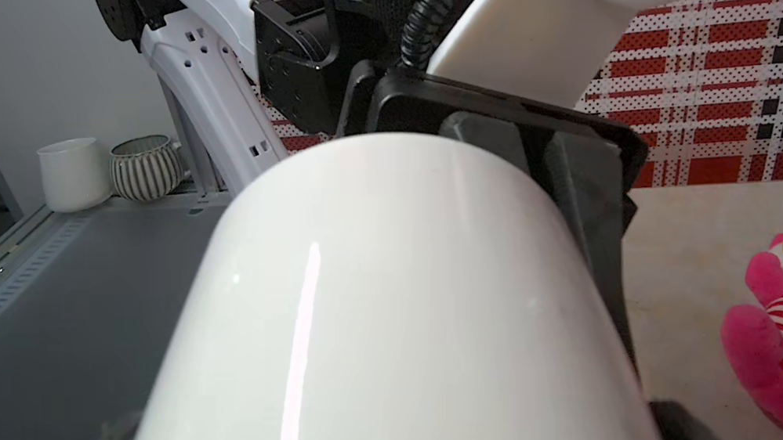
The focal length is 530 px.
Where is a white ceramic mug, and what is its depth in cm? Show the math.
Pixel: (74, 167)
Edges: (41, 181), (106, 168)
Apparent size = √((106 - 41)² + (181 - 168)²) = 66 px
Physical size ≈ 9.7 cm
Distance = focal length × physical size / apparent size = 530 × 9.7 / 66 = 77.9 cm
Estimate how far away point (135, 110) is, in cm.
82.1
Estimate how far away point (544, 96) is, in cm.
17.0
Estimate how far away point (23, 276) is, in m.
0.70
